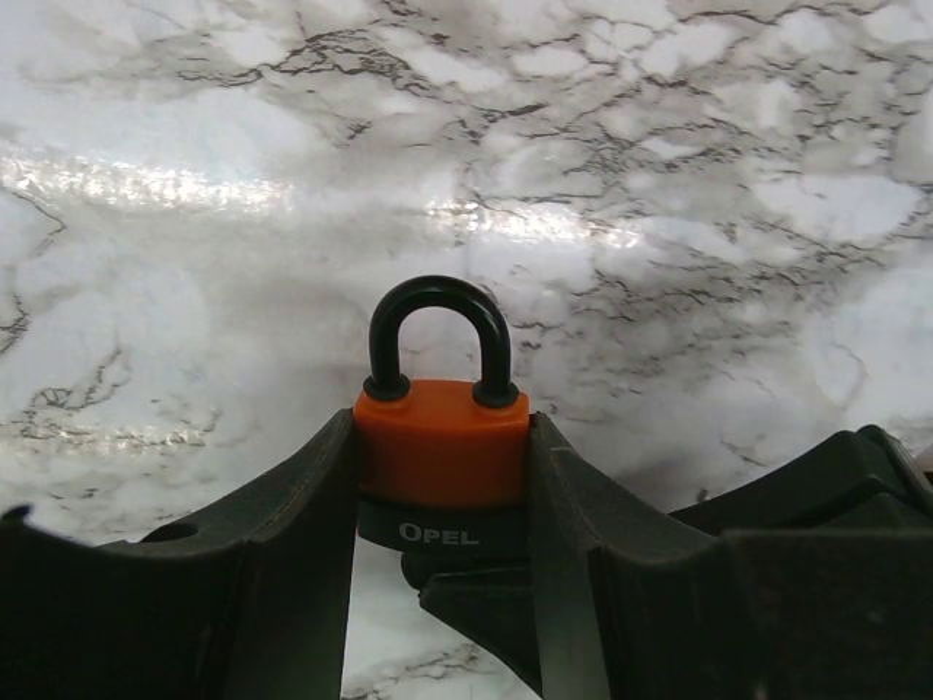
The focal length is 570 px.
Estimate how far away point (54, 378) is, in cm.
15.6
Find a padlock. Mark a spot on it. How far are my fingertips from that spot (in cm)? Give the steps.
Where the fingertips would meet: at (445, 429), depth: about 14.9 cm
Padlock: at (442, 441), depth: about 13.1 cm
Ahead = object depth - fingertip depth = 13.1 - 14.9 = -1.8 cm
Right of the fingertips: about 0.0 cm
Down from the fingertips: about 0.0 cm
Distance = sqrt(ahead^2 + right^2 + down^2) = sqrt((-1.8)^2 + 0.0^2 + 0.0^2) = 1.8 cm
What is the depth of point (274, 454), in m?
0.175
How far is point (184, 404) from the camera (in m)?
0.166
